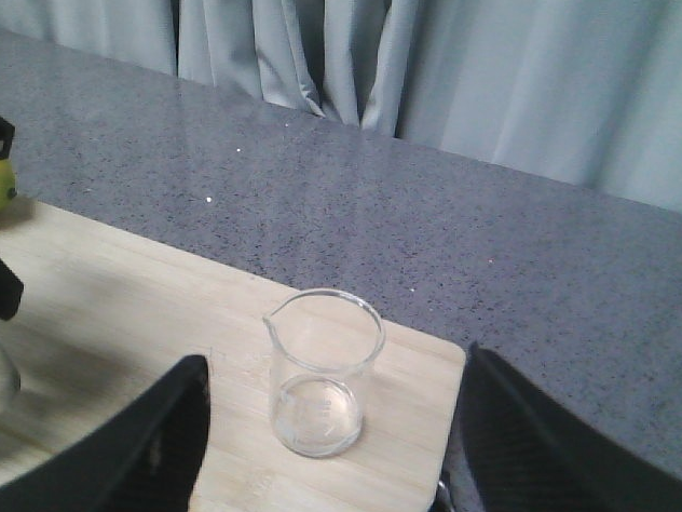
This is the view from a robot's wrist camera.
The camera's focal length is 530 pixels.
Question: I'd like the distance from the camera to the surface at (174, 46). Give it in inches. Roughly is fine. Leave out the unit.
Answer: 26

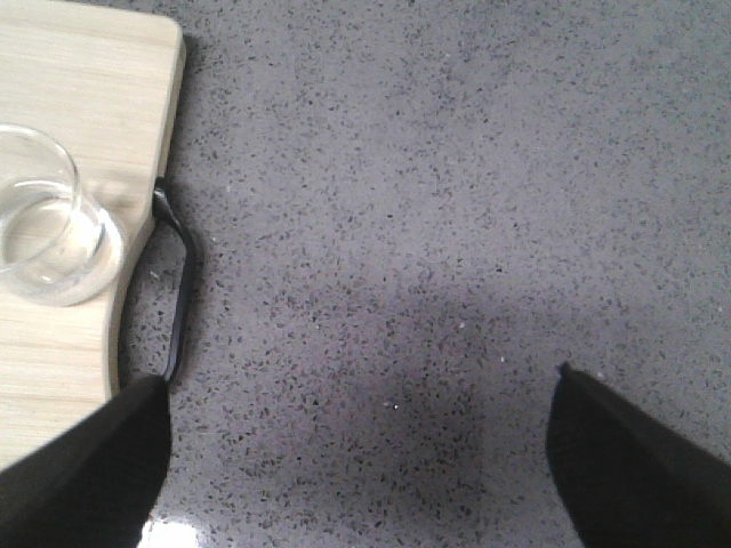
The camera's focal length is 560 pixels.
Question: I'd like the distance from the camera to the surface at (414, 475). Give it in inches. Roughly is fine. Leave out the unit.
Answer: 9

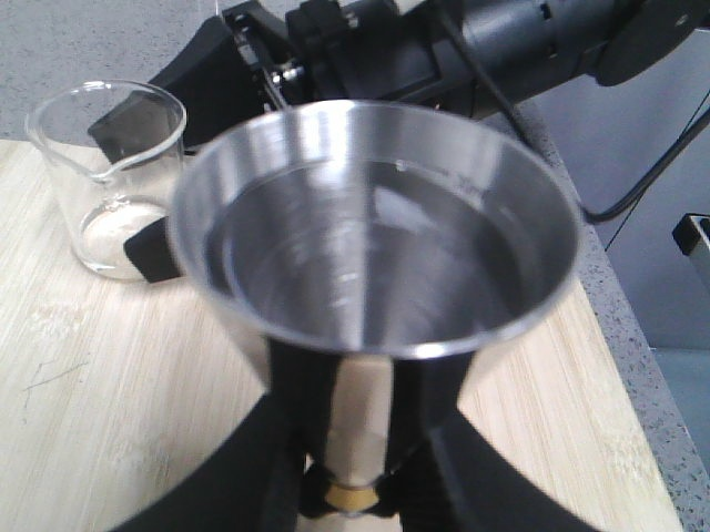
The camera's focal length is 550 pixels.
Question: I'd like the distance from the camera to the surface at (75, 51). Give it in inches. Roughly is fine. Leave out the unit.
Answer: 14

